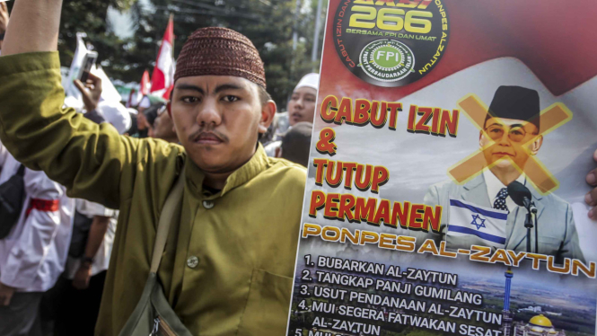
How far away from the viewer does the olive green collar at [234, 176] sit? 52.3 in.
